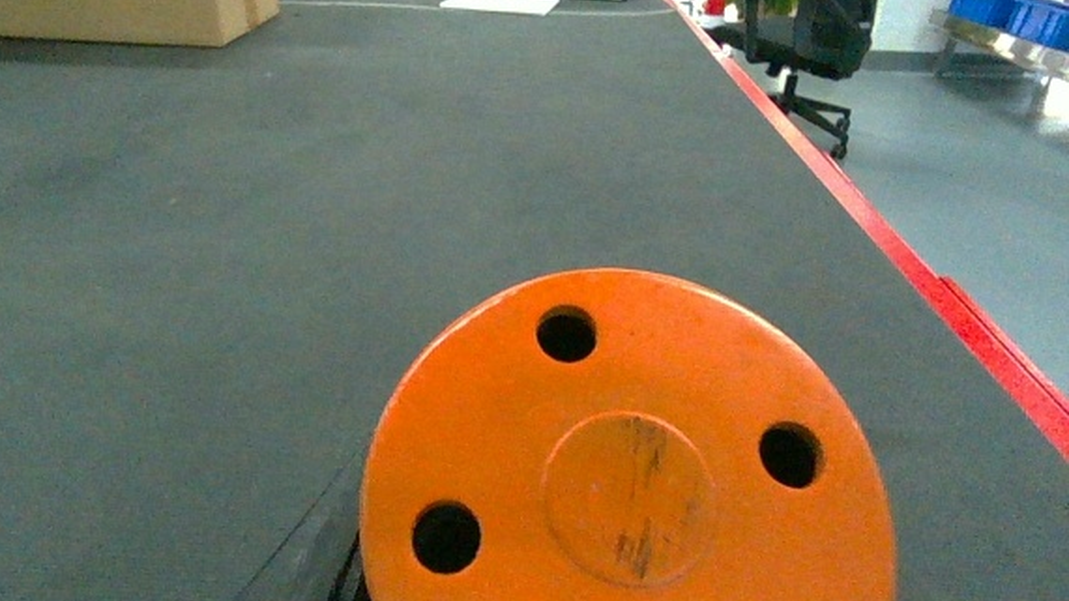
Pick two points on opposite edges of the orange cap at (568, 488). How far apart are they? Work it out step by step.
Real size ≈ 4.5 cm
Endpoints: (364, 488), (882, 488)
Apparent size = 882 − 364 = 518 px
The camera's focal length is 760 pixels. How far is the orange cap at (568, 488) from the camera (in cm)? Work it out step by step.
Depth = focal length × real size ÷ apparent size = 760 × 4.5 ÷ 518 = 6.6 cm
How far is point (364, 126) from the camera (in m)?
0.87
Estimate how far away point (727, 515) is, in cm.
6.5
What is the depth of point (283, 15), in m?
1.35
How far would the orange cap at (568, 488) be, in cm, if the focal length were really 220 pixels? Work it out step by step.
Depth = focal length × real size ÷ apparent size = 220 × 4.5 ÷ 518 = 1.9 cm
